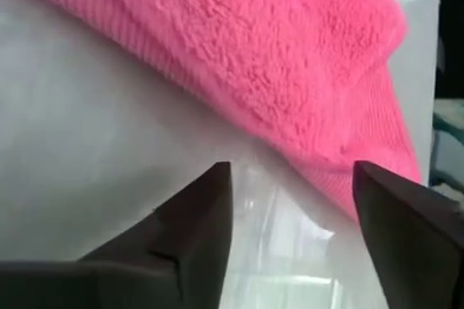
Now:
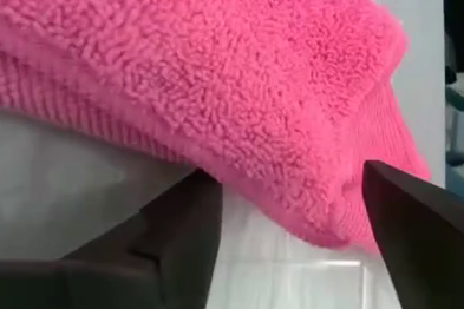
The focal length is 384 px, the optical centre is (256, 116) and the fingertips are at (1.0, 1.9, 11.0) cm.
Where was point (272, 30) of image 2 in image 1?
out of view
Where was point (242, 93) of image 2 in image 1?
[251, 36]
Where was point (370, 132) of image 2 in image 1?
[366, 108]
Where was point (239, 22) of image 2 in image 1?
out of view
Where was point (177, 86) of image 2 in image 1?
[197, 13]
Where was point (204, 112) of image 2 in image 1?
[216, 42]
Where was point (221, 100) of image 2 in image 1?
[232, 37]
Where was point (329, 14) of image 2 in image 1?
out of view
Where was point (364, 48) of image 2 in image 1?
[369, 25]
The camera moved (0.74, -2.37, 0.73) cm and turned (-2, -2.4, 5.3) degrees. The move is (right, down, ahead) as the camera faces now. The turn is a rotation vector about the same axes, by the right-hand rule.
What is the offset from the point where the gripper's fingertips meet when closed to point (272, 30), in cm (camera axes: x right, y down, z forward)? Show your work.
Match in image 1: out of view, so can't triangulate
Depth by eye ≈ 11.8 cm
Right of the camera = (x - centre x) × depth / focal length = (272 - 256) × 11.8 / 384 = 0.5 cm
Down from the camera = (y - centre y) × depth / focal length = (30 - 116) × 11.8 / 384 = -2.6 cm
Offset = (right, down, depth) - fingertips = (0.5, -2.6, 11.8) - (1.0, 1.9, 11.0) = (-0.5, -4.5, 0.8) cm
Between the fingers? no
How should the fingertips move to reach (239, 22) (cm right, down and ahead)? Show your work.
Match in image 1: out of view, so can't triangulate
Depth by eye ≈ 10.7 cm
Right of the camera = (x - centre x) × depth / focal length = (239 - 256) × 10.7 / 384 = -0.5 cm
Down from the camera = (y - centre y) × depth / focal length = (22 - 116) × 10.7 / 384 = -2.6 cm
Offset = (right, down, depth) - fingertips = (-0.5, -2.6, 10.7) - (1.0, 1.9, 11.0) = (-1.5, -4.5, -0.3) cm
Between the fingers? no
